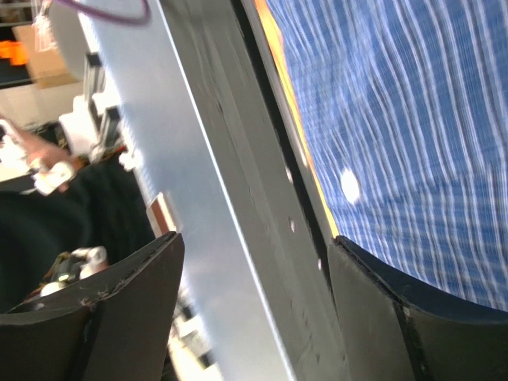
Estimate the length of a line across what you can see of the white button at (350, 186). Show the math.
Real size ≈ 1.6 cm
Opposite edges: (344, 169), (356, 202)
Size in pixels = √((356 - 344)² + (202 - 169)²) = 35 px
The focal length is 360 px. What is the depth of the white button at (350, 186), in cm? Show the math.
Depth = focal length × real size / size in pixels = 360 × 1.6 / 35 = 16.5 cm
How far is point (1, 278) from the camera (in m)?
0.88
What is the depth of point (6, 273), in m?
0.89
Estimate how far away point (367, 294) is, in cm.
9.5
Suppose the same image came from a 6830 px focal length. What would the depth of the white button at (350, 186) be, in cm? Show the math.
Depth = focal length × real size / size in pixels = 6830 × 1.6 / 35 = 312.2 cm
